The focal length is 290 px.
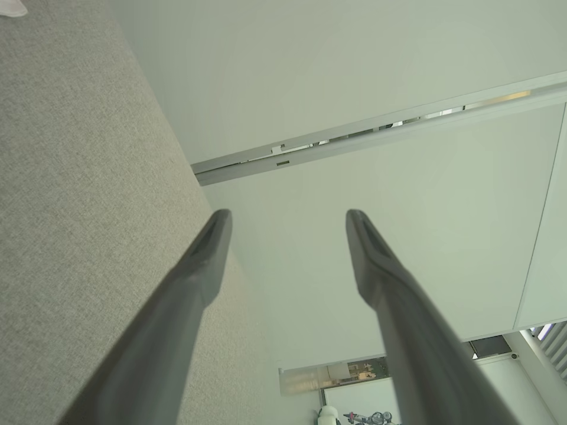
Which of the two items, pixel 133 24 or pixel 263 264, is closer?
pixel 133 24

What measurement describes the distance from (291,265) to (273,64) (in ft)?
1.998

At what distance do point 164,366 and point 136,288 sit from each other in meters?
0.209

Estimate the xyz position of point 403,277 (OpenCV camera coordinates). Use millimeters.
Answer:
(32, 17, 78)

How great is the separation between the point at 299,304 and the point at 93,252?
932 mm

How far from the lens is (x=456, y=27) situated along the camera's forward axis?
59.4 cm

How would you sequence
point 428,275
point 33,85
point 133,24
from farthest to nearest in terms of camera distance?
1. point 428,275
2. point 133,24
3. point 33,85

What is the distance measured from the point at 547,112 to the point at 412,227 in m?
0.438

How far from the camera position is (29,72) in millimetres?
171

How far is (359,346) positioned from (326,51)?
1.098m

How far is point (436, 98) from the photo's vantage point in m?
0.680

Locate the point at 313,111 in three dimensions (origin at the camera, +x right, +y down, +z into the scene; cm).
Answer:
(7.2, -24.6, 69.1)

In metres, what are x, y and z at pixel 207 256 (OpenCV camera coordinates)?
(-0.022, 0.013, 0.083)

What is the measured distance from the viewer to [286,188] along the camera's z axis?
806 mm

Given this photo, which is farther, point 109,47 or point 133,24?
point 133,24

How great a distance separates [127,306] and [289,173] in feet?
1.968

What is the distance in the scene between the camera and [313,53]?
2.027 feet

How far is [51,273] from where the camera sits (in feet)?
0.555

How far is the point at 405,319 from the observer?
70 mm

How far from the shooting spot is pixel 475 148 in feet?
2.469

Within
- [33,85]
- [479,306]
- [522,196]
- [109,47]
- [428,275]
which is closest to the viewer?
[33,85]

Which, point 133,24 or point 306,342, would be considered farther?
point 306,342

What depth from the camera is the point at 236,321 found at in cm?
47.1
